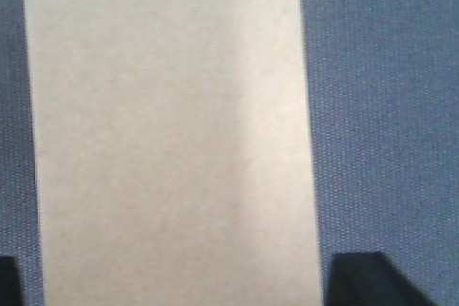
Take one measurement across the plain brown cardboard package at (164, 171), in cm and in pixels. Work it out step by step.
True span ≈ 5.2 cm
Endpoints: (38, 180), (310, 161)
Span in the image = √((310 − 38)² + (180 − 161)²) = 273 px
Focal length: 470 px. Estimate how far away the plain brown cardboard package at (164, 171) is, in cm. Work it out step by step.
Depth = focal length × true span / span in the image = 470 × 5.2 / 273 = 9.0 cm
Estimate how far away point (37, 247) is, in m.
0.205
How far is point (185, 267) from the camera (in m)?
0.088
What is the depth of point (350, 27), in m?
0.236
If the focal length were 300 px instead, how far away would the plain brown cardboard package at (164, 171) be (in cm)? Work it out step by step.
Depth = focal length × true span / span in the image = 300 × 5.2 / 273 = 5.7 cm
